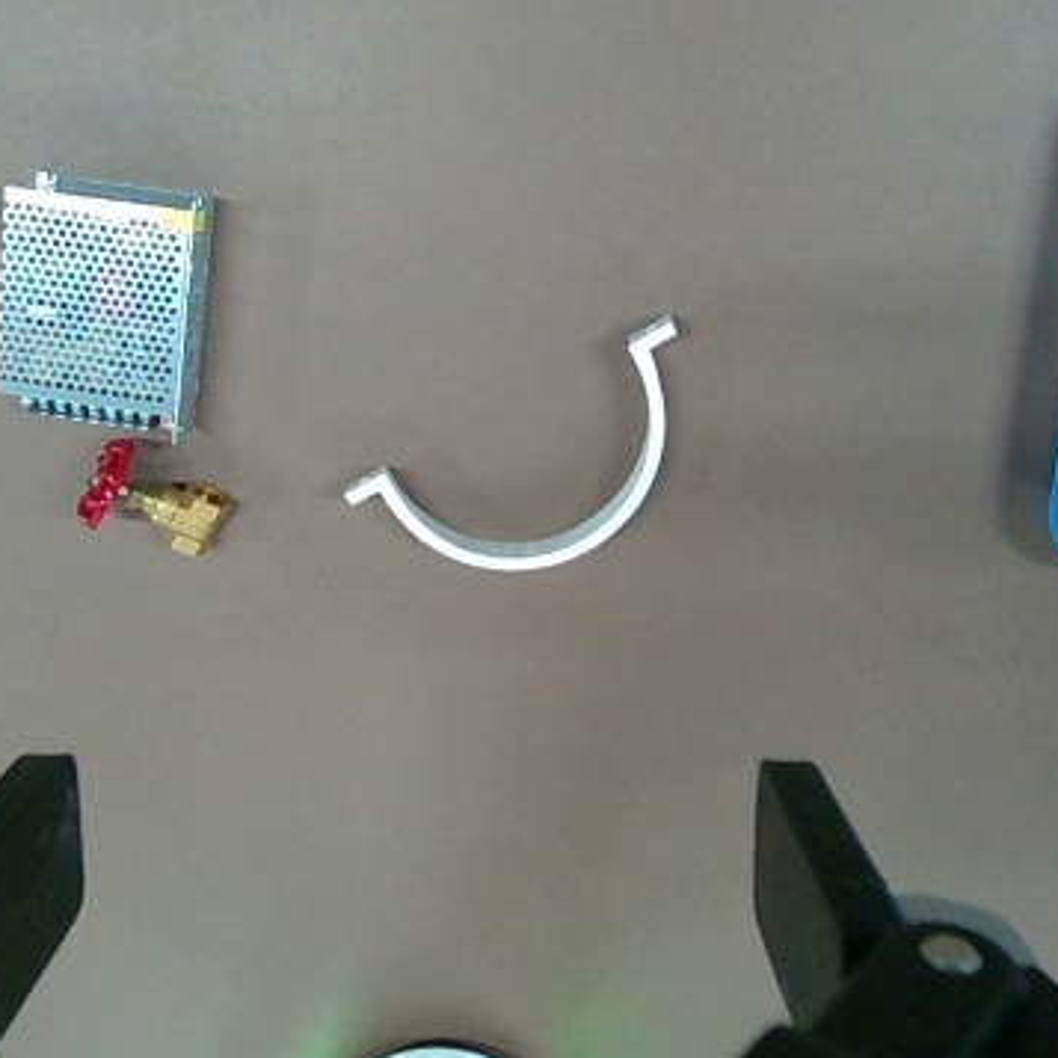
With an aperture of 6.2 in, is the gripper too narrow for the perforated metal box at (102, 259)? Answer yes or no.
no

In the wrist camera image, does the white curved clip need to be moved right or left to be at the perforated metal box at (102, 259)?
left

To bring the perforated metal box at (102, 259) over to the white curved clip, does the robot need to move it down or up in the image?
down

